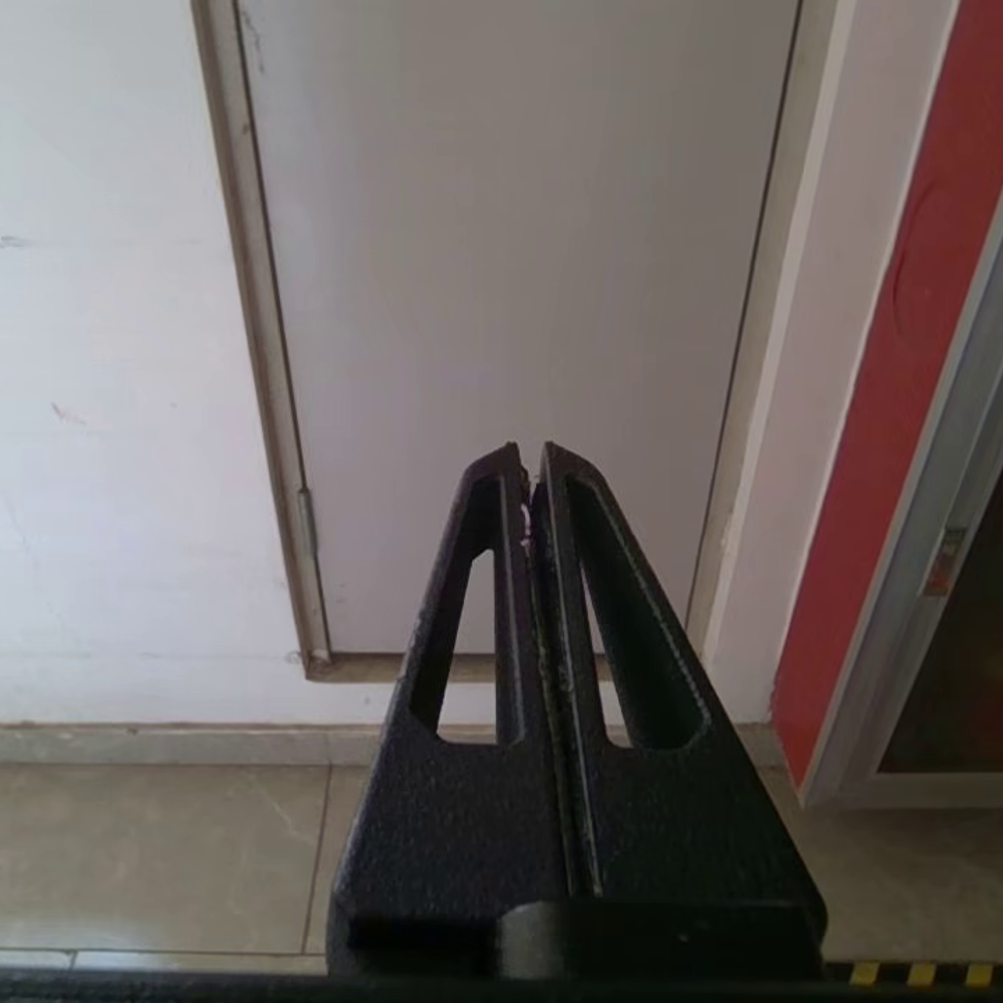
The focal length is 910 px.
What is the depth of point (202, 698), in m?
1.388
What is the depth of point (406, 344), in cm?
103.7
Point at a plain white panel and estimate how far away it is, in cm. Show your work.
Location: (518, 280)
Edge pixels: (284, 325), (740, 325)
Apparent size = 740 − 284 = 456 px
Real size ≈ 51.2 cm
Depth = focal length × real size / apparent size = 910 × 51.2 / 456 = 102.2 cm
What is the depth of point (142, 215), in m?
0.923
